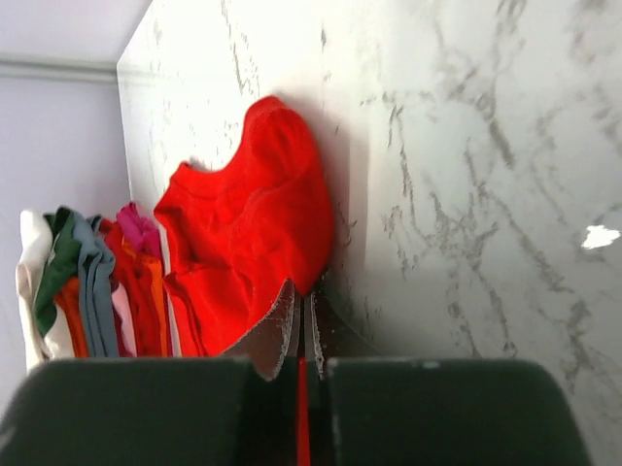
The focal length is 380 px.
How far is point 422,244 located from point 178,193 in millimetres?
225

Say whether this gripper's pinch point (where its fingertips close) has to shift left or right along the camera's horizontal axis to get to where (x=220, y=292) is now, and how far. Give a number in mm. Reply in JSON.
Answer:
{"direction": "left", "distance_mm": 49}

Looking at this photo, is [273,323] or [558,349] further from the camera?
[273,323]

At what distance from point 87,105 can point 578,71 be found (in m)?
0.723

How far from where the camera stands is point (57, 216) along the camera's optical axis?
477mm

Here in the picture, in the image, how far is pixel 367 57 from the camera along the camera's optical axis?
111 mm

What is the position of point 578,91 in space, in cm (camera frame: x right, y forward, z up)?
(4.8, 6.7, 2.5)

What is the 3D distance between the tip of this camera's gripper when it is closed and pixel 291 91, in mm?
78

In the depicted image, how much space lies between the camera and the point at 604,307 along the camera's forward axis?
6.8 centimetres

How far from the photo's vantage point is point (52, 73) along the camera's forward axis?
583mm

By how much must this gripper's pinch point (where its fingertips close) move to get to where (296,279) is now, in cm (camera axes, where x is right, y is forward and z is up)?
(-0.2, -1.6, 0.5)

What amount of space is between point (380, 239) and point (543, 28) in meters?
0.065

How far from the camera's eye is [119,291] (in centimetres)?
41.2

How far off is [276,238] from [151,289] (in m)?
0.349

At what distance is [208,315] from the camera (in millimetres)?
242

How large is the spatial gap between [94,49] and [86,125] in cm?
17.4

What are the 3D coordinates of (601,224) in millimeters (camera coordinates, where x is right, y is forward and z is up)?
(52, 66, 2)

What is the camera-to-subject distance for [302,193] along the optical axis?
13.2 centimetres

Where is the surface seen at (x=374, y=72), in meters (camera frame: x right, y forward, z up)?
(0.019, 0.109, 0.047)

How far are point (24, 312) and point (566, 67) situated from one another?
0.445 meters

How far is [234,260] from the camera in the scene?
0.604ft

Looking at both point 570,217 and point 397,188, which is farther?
point 397,188

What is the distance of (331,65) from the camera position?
0.413ft

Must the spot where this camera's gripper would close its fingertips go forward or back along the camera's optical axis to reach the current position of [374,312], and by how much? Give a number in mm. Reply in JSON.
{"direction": "back", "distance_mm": 26}

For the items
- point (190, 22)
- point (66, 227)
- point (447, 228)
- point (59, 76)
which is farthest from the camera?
point (59, 76)

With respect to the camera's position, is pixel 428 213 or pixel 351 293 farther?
pixel 351 293

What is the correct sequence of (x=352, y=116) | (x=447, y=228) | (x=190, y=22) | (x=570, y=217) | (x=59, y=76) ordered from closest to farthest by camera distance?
(x=570, y=217)
(x=447, y=228)
(x=352, y=116)
(x=190, y=22)
(x=59, y=76)
